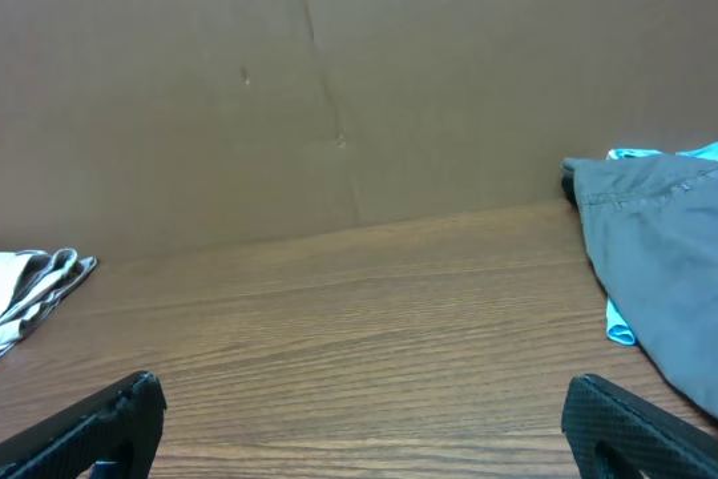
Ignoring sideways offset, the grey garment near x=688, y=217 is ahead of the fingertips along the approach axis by 30.1 centimeters.
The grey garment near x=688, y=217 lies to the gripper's right.
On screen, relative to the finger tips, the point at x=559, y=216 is higher.
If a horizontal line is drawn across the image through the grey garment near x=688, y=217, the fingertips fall below it.
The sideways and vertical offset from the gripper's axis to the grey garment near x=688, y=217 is 30.2 centimeters to the right and 7.7 centimeters down.
